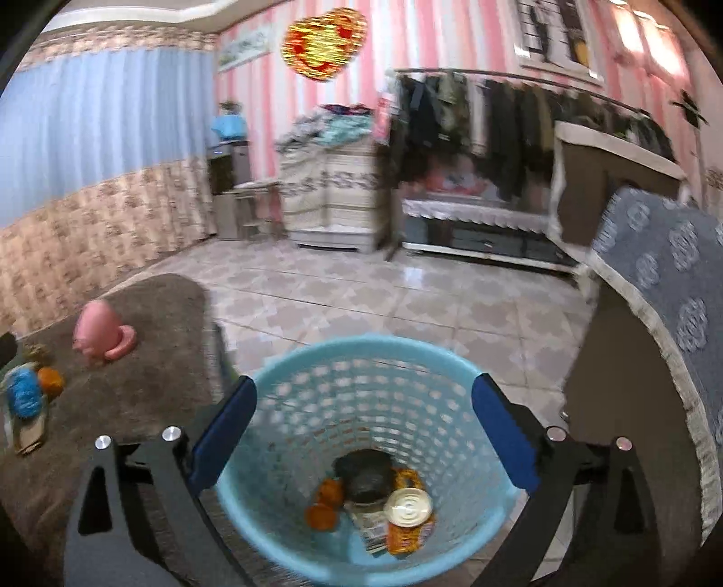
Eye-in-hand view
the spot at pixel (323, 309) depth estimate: 1.4 meters
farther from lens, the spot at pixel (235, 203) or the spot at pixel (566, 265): the spot at pixel (235, 203)
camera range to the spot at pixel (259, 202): 2.5 meters
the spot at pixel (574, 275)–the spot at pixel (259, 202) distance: 2.6 meters
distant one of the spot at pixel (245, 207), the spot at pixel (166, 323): the spot at pixel (245, 207)
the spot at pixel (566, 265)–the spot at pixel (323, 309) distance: 1.6 meters
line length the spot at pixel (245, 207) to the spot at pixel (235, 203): 0.1 meters
